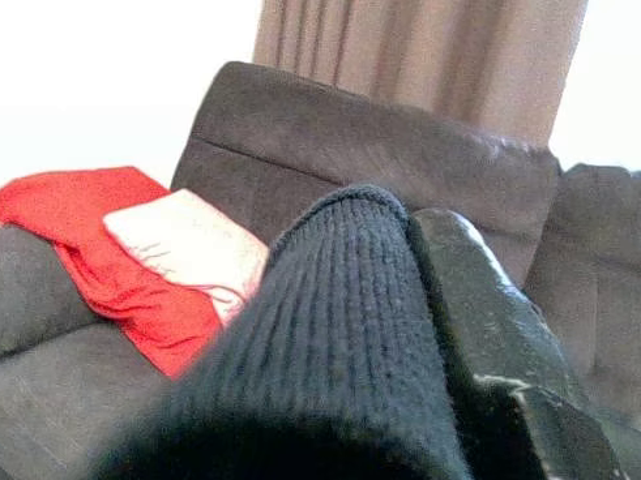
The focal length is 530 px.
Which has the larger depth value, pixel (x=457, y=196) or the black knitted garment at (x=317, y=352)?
pixel (x=457, y=196)

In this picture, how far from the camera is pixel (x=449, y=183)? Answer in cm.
106.2

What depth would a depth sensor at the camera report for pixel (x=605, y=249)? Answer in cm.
95.8

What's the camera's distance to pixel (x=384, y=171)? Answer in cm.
110.8

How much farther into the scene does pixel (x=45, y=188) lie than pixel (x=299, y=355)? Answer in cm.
94.9

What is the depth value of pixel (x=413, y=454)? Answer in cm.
6.7

